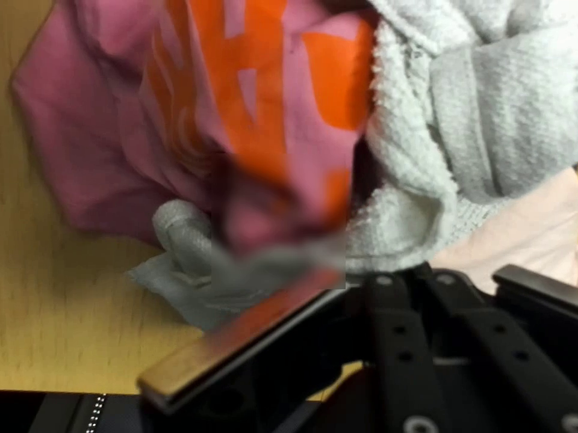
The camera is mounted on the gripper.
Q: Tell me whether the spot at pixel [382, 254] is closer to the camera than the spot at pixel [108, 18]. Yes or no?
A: yes
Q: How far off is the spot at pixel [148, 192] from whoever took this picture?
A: 27.2 cm
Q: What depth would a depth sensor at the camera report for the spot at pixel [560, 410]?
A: 6.9 cm
